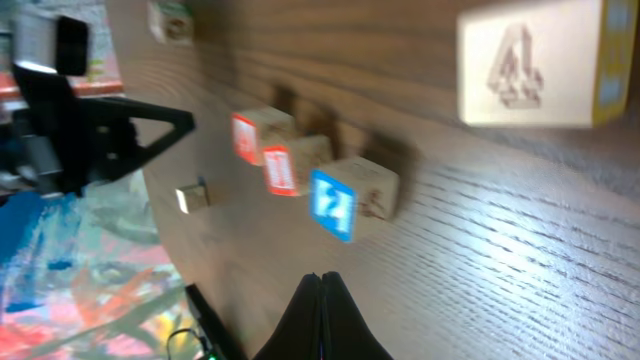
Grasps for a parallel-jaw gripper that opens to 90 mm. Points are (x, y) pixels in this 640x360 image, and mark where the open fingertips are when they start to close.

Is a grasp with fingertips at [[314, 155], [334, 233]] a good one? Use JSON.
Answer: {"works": false, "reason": "misses"}

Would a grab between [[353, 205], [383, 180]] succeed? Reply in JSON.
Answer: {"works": false, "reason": "too_narrow"}

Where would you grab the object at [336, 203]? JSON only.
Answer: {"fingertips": [[354, 146], [377, 237]]}

